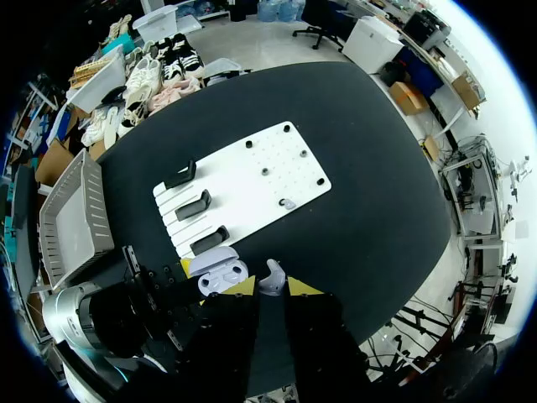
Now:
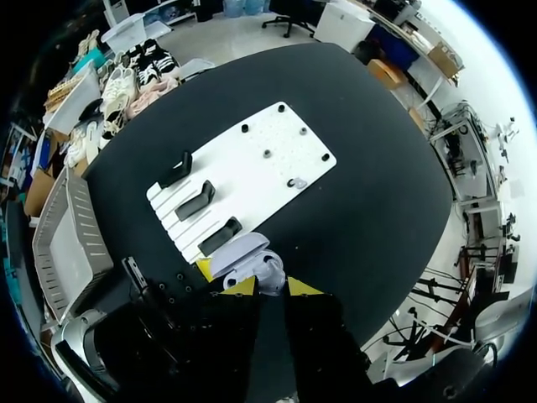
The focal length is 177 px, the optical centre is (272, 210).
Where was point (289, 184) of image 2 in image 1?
[280, 203]
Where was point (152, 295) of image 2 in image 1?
[142, 279]
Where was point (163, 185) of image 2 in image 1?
[168, 185]
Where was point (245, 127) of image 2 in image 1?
[249, 143]
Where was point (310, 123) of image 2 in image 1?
[312, 146]
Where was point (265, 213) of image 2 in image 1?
[254, 227]
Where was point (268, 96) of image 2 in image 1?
[277, 114]
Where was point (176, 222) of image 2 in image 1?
[175, 221]
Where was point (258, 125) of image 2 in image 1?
[261, 142]
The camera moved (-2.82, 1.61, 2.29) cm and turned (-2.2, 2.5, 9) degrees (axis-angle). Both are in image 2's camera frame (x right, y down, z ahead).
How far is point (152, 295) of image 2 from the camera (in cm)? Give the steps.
Same point in image 1: (142, 279)
Lens distortion: too large to triangulate
Depth ≈ 11.2 cm
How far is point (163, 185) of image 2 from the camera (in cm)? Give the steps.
Same point in image 1: (168, 185)
Lens distortion: too large to triangulate
Depth ≈ 22.7 cm
